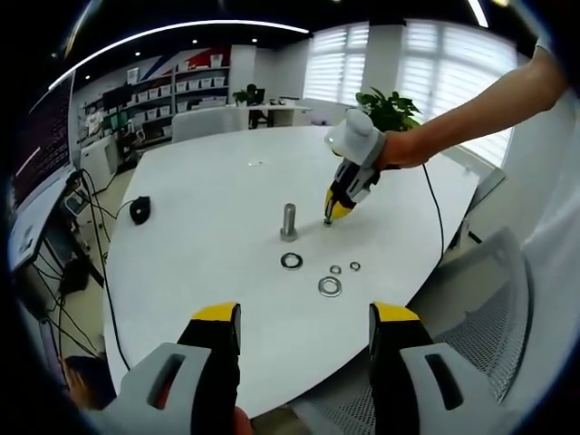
### Depth reading at the surface at [359, 374]? In m, please.
Close to 0.172 m.

### Of the surface at [365, 85] and the surface at [260, 159], which has the smaller depth?
Looks like the surface at [260, 159].

### Which is nearer to the camera, would you say: the surface at [465, 240] or the surface at [244, 113]?
The surface at [465, 240] sits closer.

### What is the Euclidean distance between the surface at [323, 151] and the surface at [359, 374]? In m, please.
Around 0.820 m.

### How far is the surface at [323, 151] from where the picture was taken? In m, please.
Depth: 0.820 m.

### Measure how far the surface at [465, 240] and the surface at [365, 85] are from each other. In m, please.
Roughly 2.814 m.

### depth of the surface at [289, 107]
In m, please.
Depth: 2.648 m.

